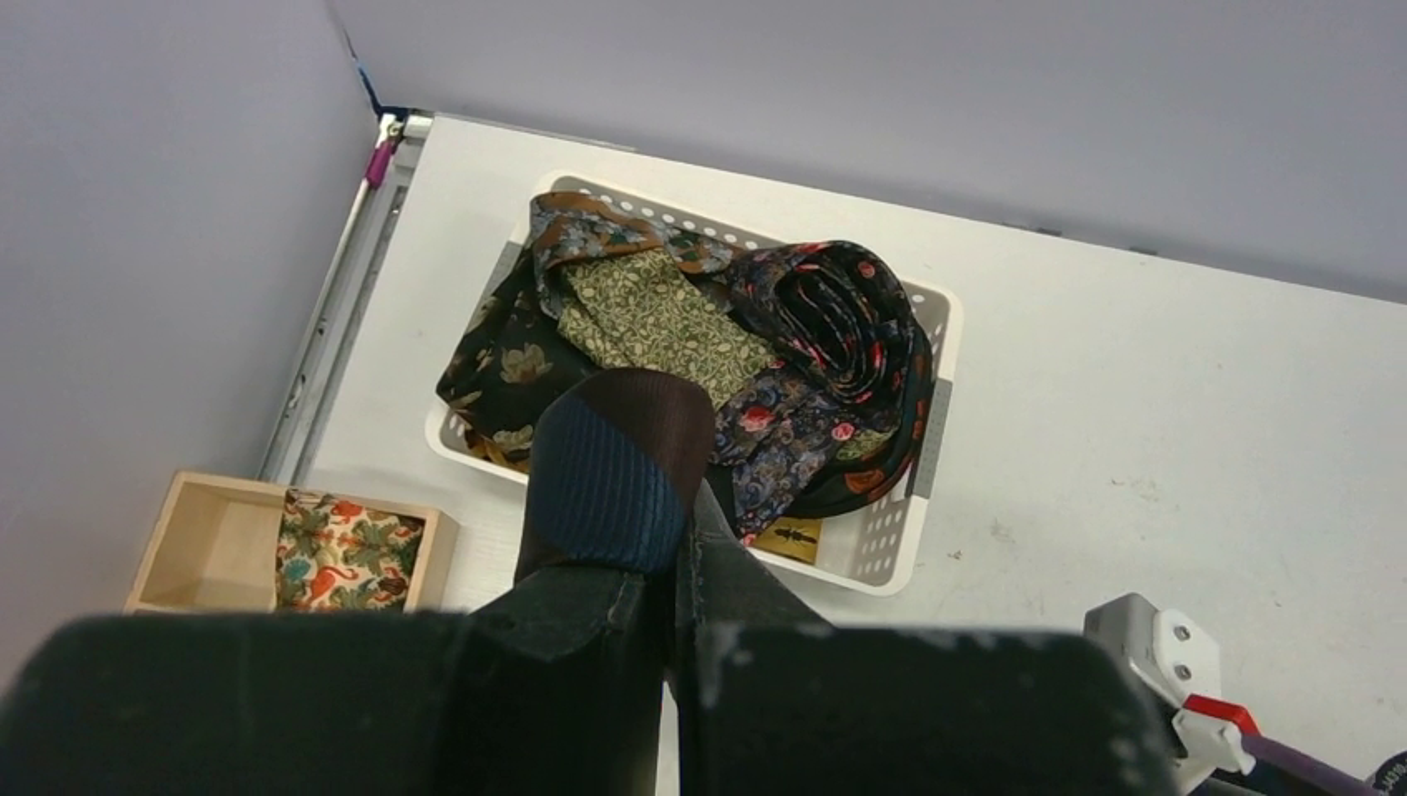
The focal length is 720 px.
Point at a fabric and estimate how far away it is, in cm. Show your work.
Pixel: (349, 546)
Edges: (277, 547), (411, 566)
Apparent size = √((411 - 277)² + (566 - 547)²) = 135 px
Real size ≈ 7.2 cm
Depth = focal length × real size / apparent size = 720 × 7.2 / 135 = 38.4 cm
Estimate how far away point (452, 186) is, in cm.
56.4
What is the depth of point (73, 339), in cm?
34.0
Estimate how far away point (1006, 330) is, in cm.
56.7
